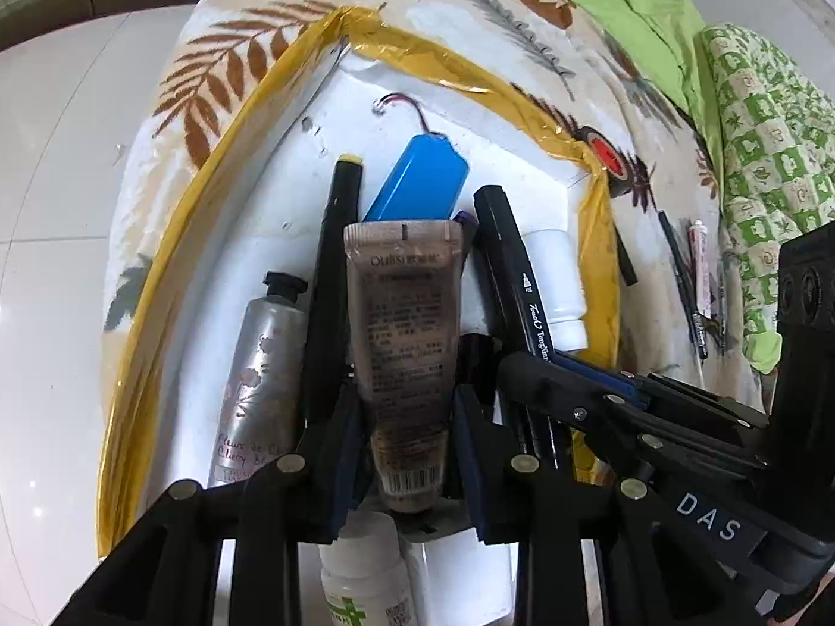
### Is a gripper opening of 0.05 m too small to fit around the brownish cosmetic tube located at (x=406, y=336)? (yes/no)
No

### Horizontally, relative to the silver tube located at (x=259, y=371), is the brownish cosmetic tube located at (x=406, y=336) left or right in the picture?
right

